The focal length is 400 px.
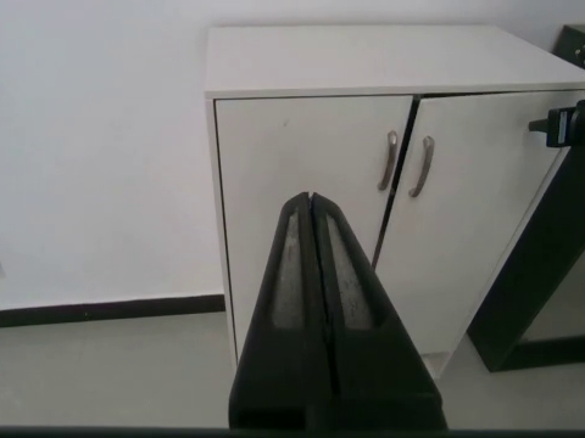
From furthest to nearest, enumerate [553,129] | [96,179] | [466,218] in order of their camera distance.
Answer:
[96,179], [466,218], [553,129]

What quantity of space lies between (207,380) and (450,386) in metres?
0.51

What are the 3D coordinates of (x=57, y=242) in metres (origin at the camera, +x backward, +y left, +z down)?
(-0.754, 0.455, 0.046)

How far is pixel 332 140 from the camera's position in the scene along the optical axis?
1.389 feet

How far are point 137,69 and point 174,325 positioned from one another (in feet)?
1.87

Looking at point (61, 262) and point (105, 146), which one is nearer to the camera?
point (105, 146)

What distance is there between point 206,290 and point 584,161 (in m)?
0.74

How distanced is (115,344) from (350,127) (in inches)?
28.97

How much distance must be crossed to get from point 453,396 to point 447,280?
0.36 metres

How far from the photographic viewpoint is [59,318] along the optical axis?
0.87 meters

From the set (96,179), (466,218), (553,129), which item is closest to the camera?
(553,129)

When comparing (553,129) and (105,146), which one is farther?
(105,146)

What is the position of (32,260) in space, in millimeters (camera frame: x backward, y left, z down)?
(-774, 520, 84)

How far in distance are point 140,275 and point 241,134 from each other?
0.56m

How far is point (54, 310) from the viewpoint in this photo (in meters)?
0.86

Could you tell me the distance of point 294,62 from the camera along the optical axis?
0.43 m

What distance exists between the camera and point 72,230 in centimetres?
74.1

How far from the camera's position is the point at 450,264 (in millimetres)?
599

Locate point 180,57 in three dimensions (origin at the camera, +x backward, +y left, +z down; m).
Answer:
(-0.576, 0.163, -0.234)

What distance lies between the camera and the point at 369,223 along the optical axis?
1.685 feet

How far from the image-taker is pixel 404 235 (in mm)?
539

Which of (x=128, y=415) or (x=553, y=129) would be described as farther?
(x=128, y=415)

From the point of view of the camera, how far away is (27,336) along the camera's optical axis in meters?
0.86
